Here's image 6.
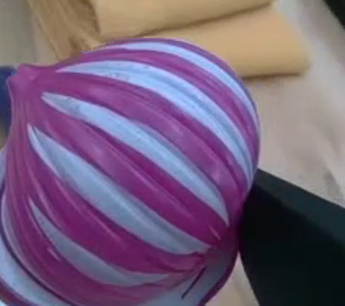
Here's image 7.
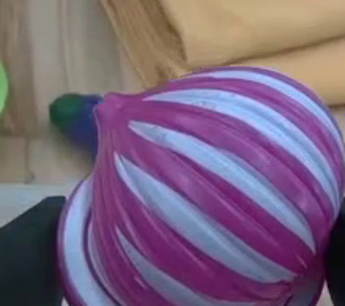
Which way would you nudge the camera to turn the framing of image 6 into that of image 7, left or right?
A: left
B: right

A

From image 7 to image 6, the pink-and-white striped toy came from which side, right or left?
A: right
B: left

A

